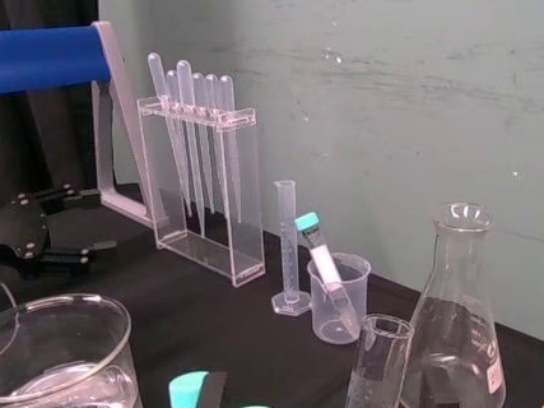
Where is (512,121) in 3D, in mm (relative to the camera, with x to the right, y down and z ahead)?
(322, -110, 654)

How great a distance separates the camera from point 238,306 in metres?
0.520

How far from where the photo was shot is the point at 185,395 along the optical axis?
0.730 ft

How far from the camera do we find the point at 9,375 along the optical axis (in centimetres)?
29.5

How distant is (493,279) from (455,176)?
0.167 m

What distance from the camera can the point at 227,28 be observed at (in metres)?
1.050

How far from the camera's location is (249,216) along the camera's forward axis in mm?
550

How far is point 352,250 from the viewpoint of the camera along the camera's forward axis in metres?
0.952

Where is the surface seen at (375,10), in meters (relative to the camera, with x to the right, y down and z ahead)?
(0.160, -0.299, 0.771)

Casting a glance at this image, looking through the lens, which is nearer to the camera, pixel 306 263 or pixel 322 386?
pixel 322 386

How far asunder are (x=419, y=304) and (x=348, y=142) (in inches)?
21.78

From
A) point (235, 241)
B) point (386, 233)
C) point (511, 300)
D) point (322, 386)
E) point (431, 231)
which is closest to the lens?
point (322, 386)

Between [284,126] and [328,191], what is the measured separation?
15.9 centimetres

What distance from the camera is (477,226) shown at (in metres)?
0.319

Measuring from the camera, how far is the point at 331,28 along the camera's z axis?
0.845 metres

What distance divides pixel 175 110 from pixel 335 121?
394 millimetres

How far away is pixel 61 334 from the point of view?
31.9 cm

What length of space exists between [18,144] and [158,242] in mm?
563

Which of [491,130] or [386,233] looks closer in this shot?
[491,130]

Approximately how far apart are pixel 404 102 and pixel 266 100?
13.02 inches

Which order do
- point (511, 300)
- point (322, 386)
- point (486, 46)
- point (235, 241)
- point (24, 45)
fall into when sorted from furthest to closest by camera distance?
1. point (511, 300)
2. point (486, 46)
3. point (24, 45)
4. point (235, 241)
5. point (322, 386)

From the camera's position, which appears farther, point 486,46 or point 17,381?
point 486,46

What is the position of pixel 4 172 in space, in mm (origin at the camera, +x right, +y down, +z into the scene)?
(-546, -64, 1046)
